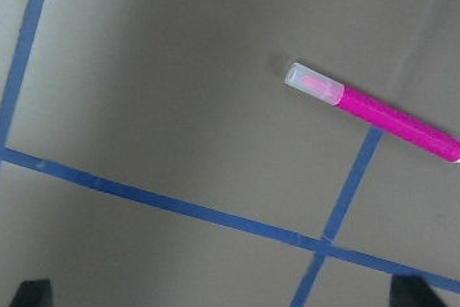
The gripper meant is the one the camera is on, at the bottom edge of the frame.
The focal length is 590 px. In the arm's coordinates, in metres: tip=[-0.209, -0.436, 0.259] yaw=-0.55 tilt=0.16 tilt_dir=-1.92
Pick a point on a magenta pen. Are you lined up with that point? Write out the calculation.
Magenta pen: at (301, 77)
Going straight down, the gripper lands at: (176, 63)
Gap right in the image ≈ 0.088 m
Gap up in the image ≈ -0.011 m
Image right, in the arm's axes = (cos(yaw), sin(yaw)) = (cos(-0.55), sin(-0.55)) = (0.853, -0.523)
Image up, in the arm's axes = (-sin(yaw), cos(yaw)) = (0.523, 0.853)
Move = gap right × image right + gap up × image up = 0.088 × (0.853, -0.523) + (-0.011) × (0.523, 0.853) = (0.069, -0.055) m
New position = tip + move = (-0.209, -0.436) + (0.069, -0.055) = (-0.140, -0.491) m
Distance to move = √(0.069² + (-0.055)²) = 0.088 m
Lined up (within 0.02 m)? 0.088 ≥ 0.02, so no
